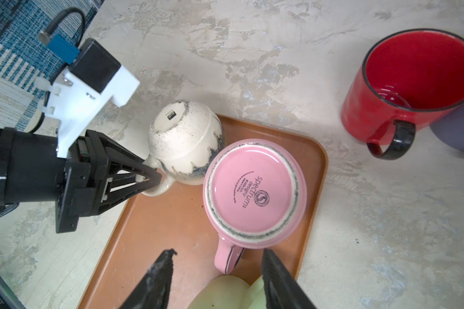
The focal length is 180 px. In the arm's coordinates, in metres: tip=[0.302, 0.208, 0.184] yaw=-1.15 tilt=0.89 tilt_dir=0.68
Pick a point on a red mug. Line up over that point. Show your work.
Red mug: at (417, 76)
Spot straight below the gripper: (252, 247)
Offset right in the image ≈ 0.211 m
Offset up in the image ≈ 0.175 m
Image right, in the arm's axes = (cos(yaw), sin(yaw)) = (cos(-1.15), sin(-1.15)) = (0.408, -0.913)
Image up, in the arm's axes = (-sin(yaw), cos(yaw)) = (0.913, 0.408)
Move = offset right · image right + offset up · image up = 0.211 · (0.408, -0.913) + 0.175 · (0.913, 0.408) = (0.246, -0.121) m
Goal = tip + move = (0.302, 0.208) + (0.246, -0.121) = (0.548, 0.087) m
Distance to move = √(0.246² + (-0.121)²) = 0.274 m
Lined up before the move (within 0.02 m)? 0.274 ≥ 0.02, so no
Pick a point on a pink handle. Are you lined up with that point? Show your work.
Pink handle: at (228, 255)
Spot straight below the gripper: (252, 247)
Offset right in the image ≈ -0.014 m
Offset up in the image ≈ -0.002 m
Image right, in the arm's axes = (cos(yaw), sin(yaw)) = (cos(-1.15), sin(-1.15)) = (0.408, -0.913)
Image up, in the arm's axes = (-sin(yaw), cos(yaw)) = (0.913, 0.408)
Move = offset right · image right + offset up · image up = -0.014 · (0.408, -0.913) + (-0.002) · (0.913, 0.408) = (-0.008, 0.012) m
Goal = tip + move = (0.302, 0.208) + (-0.008, 0.012) = (0.294, 0.220) m
Distance to move = √((-0.008)² + 0.012²) = 0.014 m
Lined up (within 0.02 m)? 0.014 < 0.02, so yes
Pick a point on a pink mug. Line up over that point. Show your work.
Pink mug: at (255, 185)
Spot straight below the gripper: (252, 247)
Offset right in the image ≈ 0.019 m
Offset up in the image ≈ 0.048 m
Image right, in the arm's axes = (cos(yaw), sin(yaw)) = (cos(-1.15), sin(-1.15)) = (0.408, -0.913)
Image up, in the arm's axes = (-sin(yaw), cos(yaw)) = (0.913, 0.408)
Move = offset right · image right + offset up · image up = 0.019 · (0.408, -0.913) + 0.048 · (0.913, 0.408) = (0.052, 0.002) m
Goal = tip + move = (0.302, 0.208) + (0.052, 0.002) = (0.354, 0.210) m
Distance to move = √(0.052² + 0.002²) = 0.052 m
Lined up before the move (within 0.02 m)? 0.052 ≥ 0.02, so no
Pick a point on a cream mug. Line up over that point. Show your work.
Cream mug: at (185, 130)
Spot straight below the gripper: (252, 247)
Offset right in the image ≈ -0.054 m
Offset up in the image ≈ 0.116 m
Image right, in the arm's axes = (cos(yaw), sin(yaw)) = (cos(-1.15), sin(-1.15)) = (0.408, -0.913)
Image up, in the arm's axes = (-sin(yaw), cos(yaw)) = (0.913, 0.408)
Move = offset right · image right + offset up · image up = -0.054 · (0.408, -0.913) + 0.116 · (0.913, 0.408) = (0.084, 0.097) m
Goal = tip + move = (0.302, 0.208) + (0.084, 0.097) = (0.386, 0.305) m
Distance to move = √(0.084² + 0.097²) = 0.128 m
Lined up before the move (within 0.02 m)? 0.128 ≥ 0.02, so no
